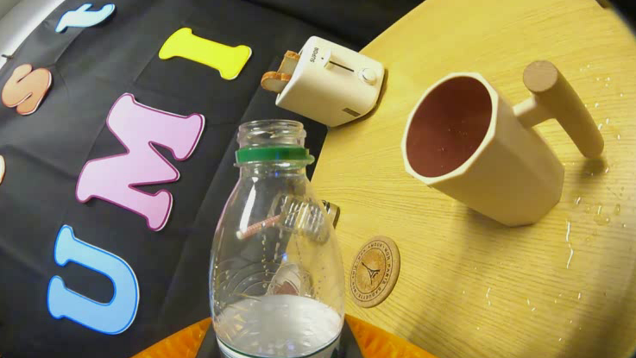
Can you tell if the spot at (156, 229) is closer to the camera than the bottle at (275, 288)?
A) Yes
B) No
B

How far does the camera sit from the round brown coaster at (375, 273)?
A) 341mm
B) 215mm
A

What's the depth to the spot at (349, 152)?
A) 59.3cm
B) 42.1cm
A

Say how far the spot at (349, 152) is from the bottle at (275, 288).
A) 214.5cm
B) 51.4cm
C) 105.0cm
B

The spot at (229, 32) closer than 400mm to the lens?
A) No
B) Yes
A

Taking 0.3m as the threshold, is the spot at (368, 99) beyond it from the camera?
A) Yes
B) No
A

